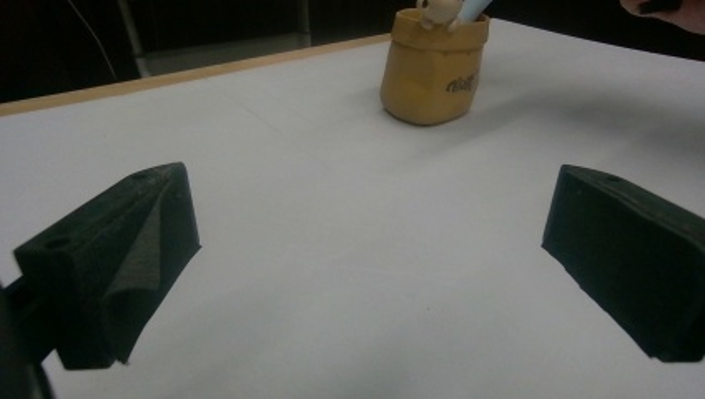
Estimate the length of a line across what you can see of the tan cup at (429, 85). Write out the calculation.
Actual span ≈ 7.2 cm
Opposite edges: (422, 123), (441, 25)
Span in pixels = sqrt((441 - 422)^2 + (123 - 25)^2) = 100 px
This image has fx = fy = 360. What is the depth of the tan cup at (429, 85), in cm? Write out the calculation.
Distance = focal length * actual span / span in pixels = 360 * 7.2 / 100 = 25.9 cm
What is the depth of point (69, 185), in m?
0.221
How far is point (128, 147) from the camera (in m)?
0.261
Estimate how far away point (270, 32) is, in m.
1.696
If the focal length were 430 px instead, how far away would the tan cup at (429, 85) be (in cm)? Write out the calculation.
Distance = focal length * actual span / span in pixels = 430 * 7.2 / 100 = 31.0 cm
